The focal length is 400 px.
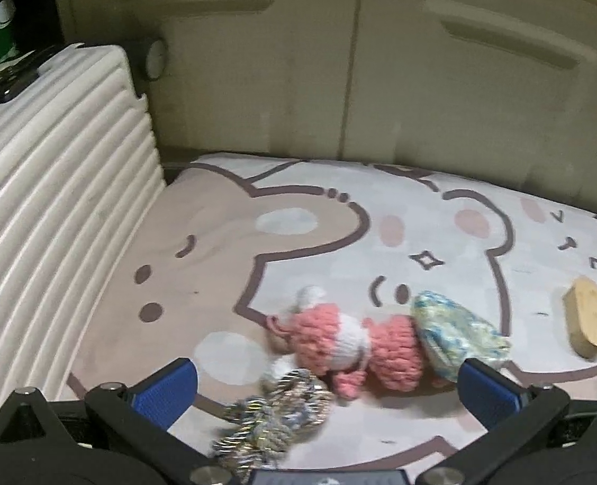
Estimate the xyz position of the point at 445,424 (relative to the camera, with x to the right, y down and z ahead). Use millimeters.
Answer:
(115, 143, 273)

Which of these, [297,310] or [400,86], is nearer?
[297,310]

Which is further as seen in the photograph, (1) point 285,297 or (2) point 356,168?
(2) point 356,168

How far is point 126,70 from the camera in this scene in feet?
1.135

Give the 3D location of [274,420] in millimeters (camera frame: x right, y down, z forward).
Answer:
(-17, 118, 246)

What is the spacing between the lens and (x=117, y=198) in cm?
38.2

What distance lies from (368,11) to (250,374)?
0.371 meters

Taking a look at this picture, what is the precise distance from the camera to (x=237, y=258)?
15.52 inches

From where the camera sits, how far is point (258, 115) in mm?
477

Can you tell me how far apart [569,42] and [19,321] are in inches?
23.35

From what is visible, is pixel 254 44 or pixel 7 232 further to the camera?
pixel 254 44

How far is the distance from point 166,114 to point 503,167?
0.451m

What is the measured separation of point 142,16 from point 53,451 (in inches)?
18.45

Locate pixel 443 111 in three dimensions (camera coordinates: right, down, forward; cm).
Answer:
(17.0, -16.0, 43.4)

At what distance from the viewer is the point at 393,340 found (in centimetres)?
28.2

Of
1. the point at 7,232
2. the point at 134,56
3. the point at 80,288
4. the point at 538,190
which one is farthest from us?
the point at 538,190

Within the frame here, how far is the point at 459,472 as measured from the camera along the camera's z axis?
57 mm

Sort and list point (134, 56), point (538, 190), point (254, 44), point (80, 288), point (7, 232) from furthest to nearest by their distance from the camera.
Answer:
point (538, 190), point (254, 44), point (134, 56), point (80, 288), point (7, 232)

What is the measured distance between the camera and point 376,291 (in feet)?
1.199

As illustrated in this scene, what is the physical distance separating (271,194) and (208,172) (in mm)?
94

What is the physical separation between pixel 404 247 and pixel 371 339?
14.8 cm

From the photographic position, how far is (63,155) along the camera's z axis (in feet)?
0.929

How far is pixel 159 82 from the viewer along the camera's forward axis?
453 mm
